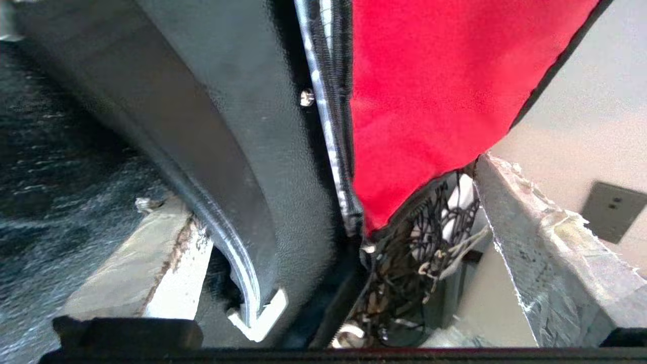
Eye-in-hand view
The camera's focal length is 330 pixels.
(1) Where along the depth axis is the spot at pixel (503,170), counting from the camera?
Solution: 103 millimetres.
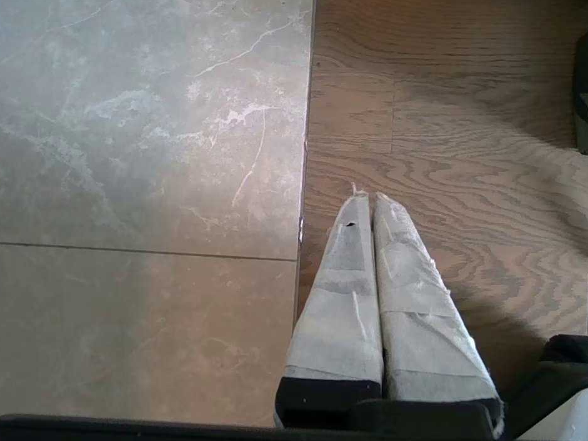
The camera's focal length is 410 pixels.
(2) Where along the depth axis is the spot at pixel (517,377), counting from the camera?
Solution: 571 millimetres.
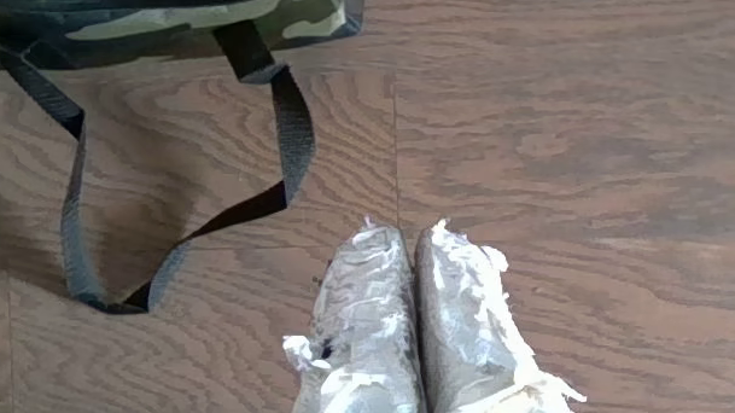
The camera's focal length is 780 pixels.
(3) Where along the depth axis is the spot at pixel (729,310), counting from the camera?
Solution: 575 millimetres.
